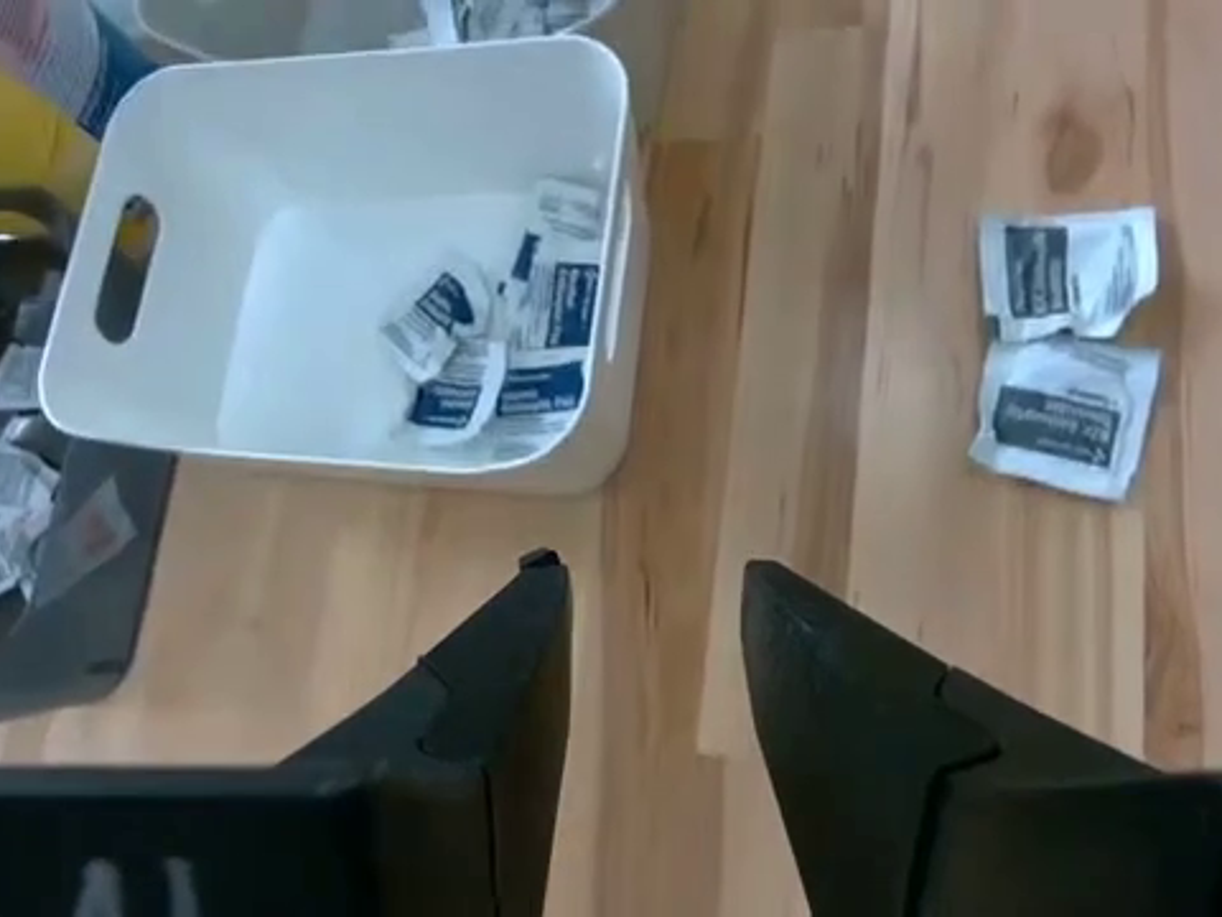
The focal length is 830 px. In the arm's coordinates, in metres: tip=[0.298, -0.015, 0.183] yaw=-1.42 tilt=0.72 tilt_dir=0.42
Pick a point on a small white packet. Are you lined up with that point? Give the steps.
Small white packet: at (1067, 390)
Spot straight below the gripper: (755, 699)
Error right in the image ≈ 0.107 m
Error up in the image ≈ 0.093 m
Image right, in the arm's axes = (cos(yaw), sin(yaw)) = (cos(-1.42), sin(-1.42)) = (0.150, -0.989)
Image up, in the arm's axes = (-sin(yaw), cos(yaw)) = (0.989, 0.150)
Move = error right × image right + error up × image up = 0.107 × (0.150, -0.989) + 0.093 × (0.989, 0.150) = (0.108, -0.092) m
New position = tip + move = (0.298, -0.015) + (0.108, -0.092) = (0.406, -0.107) m
Distance to move = √(0.108² + (-0.092)²) = 0.142 m
Lined up (within 0.02 m)? 0.142 ≥ 0.02, so no
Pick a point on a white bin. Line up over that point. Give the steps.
White bin: at (339, 166)
Spot straight below the gripper: (755, 699)
Error right in the image ≈ -0.150 m
Error up in the image ≈ 0.210 m
Image right, in the arm's axes = (cos(yaw), sin(yaw)) = (cos(-1.42), sin(-1.42)) = (0.150, -0.989)
Image up, in the arm's axes = (-sin(yaw), cos(yaw)) = (0.989, 0.150)
Move = error right × image right + error up × image up = -0.150 × (0.150, -0.989) + 0.210 × (0.989, 0.150) = (0.185, 0.180) m
New position = tip + move = (0.298, -0.015) + (0.185, 0.180) = (0.483, 0.165) m
Distance to move = √(0.185² + 0.180²) = 0.258 m
Lined up before moving (within 0.02 m)? 0.258 ≥ 0.02, so no
